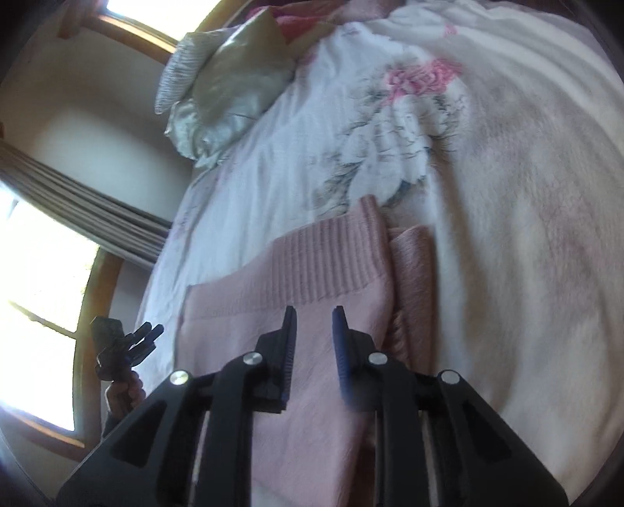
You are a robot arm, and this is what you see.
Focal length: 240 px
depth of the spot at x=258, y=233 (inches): 13.4
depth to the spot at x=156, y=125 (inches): 63.6
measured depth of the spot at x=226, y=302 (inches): 12.0
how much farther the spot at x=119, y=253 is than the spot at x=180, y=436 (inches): 41.6
